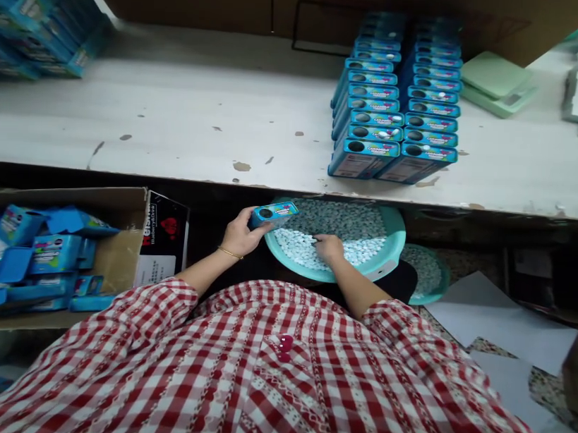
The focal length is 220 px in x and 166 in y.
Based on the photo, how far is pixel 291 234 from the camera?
53.8cm

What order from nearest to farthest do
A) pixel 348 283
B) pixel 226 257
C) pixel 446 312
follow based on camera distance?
pixel 226 257 < pixel 348 283 < pixel 446 312

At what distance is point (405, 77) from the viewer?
16.22 inches

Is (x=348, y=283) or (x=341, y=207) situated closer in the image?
(x=348, y=283)

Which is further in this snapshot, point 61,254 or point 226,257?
point 61,254

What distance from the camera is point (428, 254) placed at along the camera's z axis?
983 mm

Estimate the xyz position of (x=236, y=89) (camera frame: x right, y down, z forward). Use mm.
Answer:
(-113, -362, 463)

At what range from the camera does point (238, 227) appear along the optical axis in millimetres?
360

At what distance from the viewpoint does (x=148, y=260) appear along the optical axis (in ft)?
1.24

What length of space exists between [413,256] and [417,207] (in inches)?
25.45

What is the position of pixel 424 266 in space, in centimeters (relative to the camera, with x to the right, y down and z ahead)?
(56.4, 27.8, 95.5)

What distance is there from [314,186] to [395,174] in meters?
0.14

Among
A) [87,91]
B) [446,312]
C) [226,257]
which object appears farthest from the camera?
[446,312]

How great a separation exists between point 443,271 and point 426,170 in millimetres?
852

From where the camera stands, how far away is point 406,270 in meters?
0.58

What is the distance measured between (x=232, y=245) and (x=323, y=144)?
1.008 ft

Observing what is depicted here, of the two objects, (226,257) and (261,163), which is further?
(261,163)

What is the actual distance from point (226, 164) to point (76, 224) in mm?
371

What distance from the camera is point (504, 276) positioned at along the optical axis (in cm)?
110.5

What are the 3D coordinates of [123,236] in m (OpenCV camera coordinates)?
(-0.419, 0.065, 0.538)

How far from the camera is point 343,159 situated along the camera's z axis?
0.35 m

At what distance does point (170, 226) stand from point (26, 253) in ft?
0.92

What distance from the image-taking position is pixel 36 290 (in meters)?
0.41
